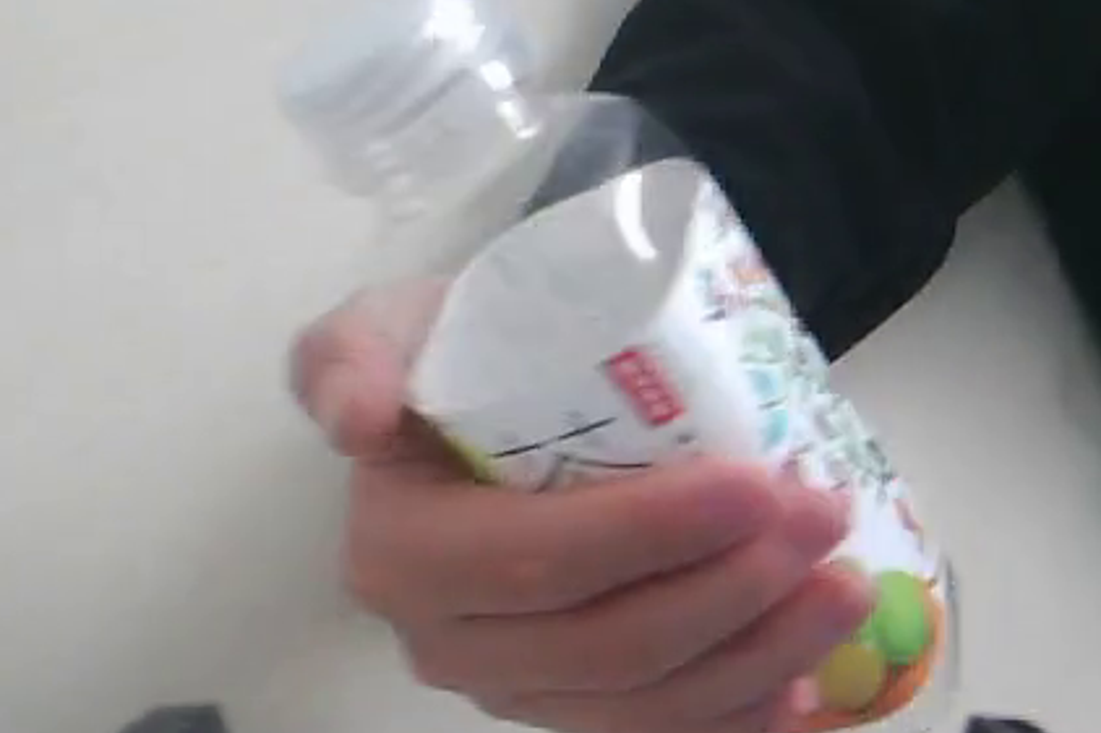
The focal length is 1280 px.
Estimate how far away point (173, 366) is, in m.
0.361
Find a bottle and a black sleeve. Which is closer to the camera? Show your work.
Bottle: at (614, 335), depth ≈ 18.7 cm
Black sleeve: at (864, 56), depth ≈ 41.4 cm
Compare the depths: 18.7 < 41.4
Closer: bottle
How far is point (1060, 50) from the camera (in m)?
0.479
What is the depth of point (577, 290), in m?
0.191
